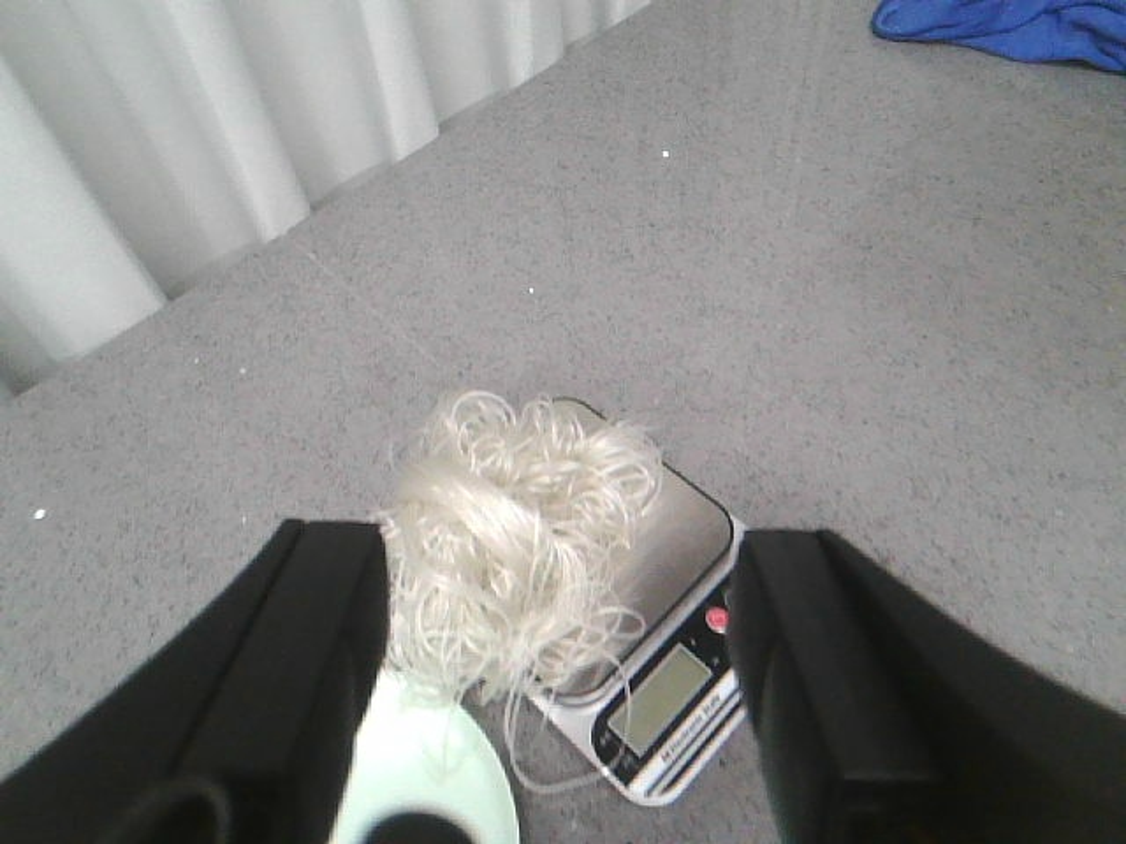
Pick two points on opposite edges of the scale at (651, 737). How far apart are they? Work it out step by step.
Real size ≈ 14.7 cm
Edge pixels: (601, 773), (741, 527)
Size in pixels = sqrt((741 - 601)^2 + (773 - 527)^2) = 283 px
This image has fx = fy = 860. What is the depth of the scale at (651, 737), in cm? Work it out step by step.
Distance = focal length * real size / size in pixels = 860 * 14.7 / 283 = 44.7 cm
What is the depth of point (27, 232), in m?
0.551
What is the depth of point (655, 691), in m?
0.425
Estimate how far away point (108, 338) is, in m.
0.625
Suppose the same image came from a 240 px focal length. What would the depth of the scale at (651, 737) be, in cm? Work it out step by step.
Distance = focal length * real size / size in pixels = 240 * 14.7 / 283 = 12.5 cm
